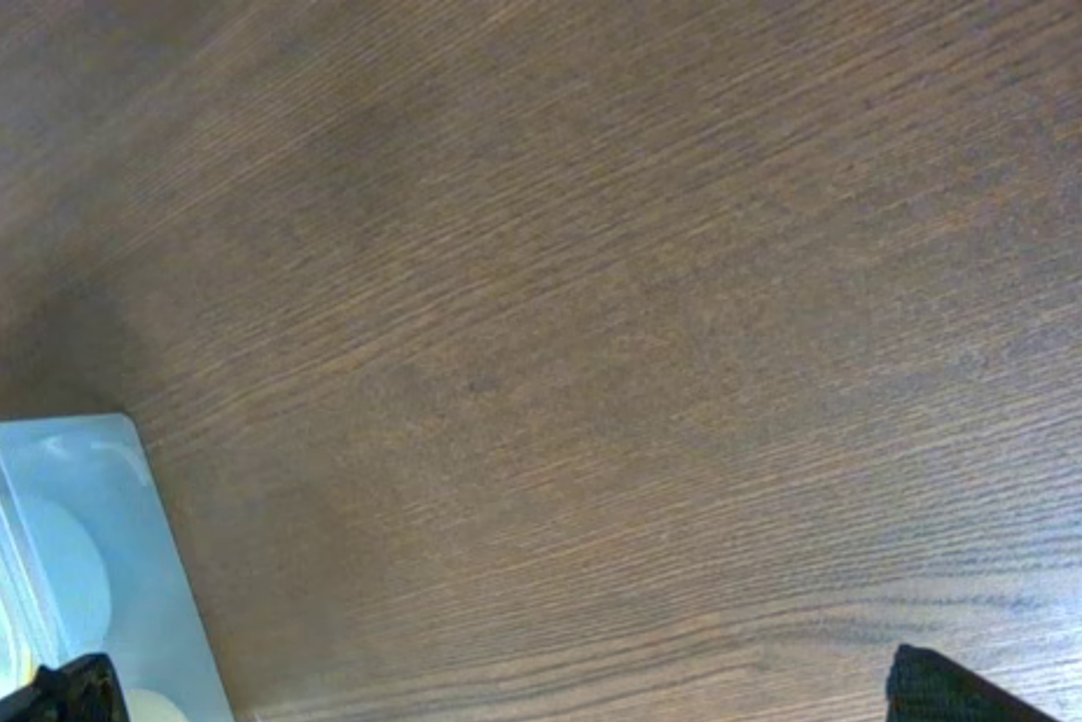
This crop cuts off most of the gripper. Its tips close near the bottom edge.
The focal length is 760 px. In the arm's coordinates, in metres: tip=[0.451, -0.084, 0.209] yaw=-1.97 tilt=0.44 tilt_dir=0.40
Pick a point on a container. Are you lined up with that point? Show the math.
Container: at (52, 480)
Going straight down, the gripper lands at: (667, 441)
Offset right in the image ≈ -0.256 m
Offset up in the image ≈ -0.023 m
Image right, in the arm's axes = (cos(yaw), sin(yaw)) = (cos(-1.97), sin(-1.97)) = (-0.389, -0.921)
Image up, in the arm's axes = (-sin(yaw), cos(yaw)) = (0.921, -0.389)
Move = offset right × image right + offset up × image up = -0.256 × (-0.389, -0.921) + (-0.023) × (0.921, -0.389) = (0.078, 0.245) m
New position = tip + move = (0.451, -0.084) + (0.078, 0.245) = (0.529, 0.161) m
Distance to move = √(0.078² + 0.245²) = 0.257 m
Lined up (within 0.02 m)? 0.257 ≥ 0.02, so no
